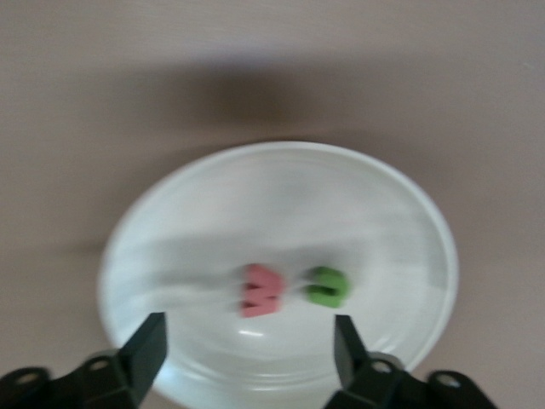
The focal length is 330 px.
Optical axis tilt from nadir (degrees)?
23

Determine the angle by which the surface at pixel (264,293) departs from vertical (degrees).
83

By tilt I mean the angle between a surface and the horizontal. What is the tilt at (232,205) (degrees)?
2

